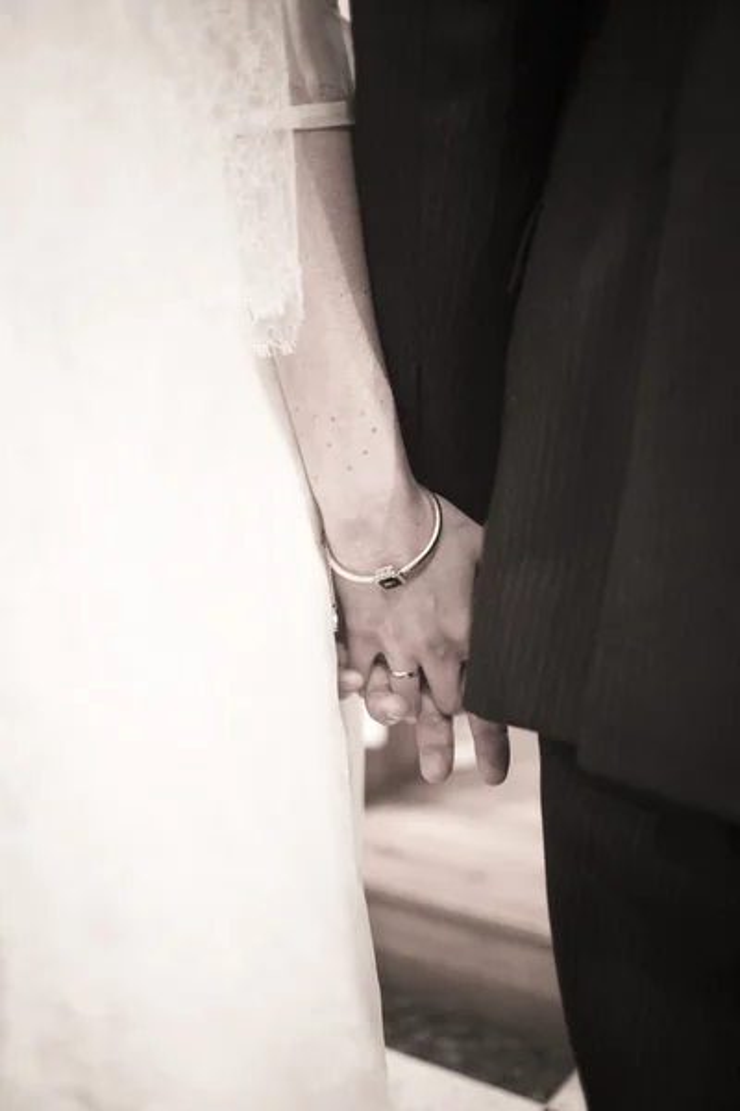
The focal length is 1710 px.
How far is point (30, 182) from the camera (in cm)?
88.1
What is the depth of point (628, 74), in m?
0.742
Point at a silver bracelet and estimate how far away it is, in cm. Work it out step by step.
Location: (393, 573)
Edge pixels: (350, 582), (441, 528)
Apparent size = √((441 − 350)² + (582 − 528)²) = 106 px
Real size ≈ 5.6 cm
Distance = focal length × real size / apparent size = 1710 × 5.6 / 106 = 90.3 cm
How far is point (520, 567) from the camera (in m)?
0.764
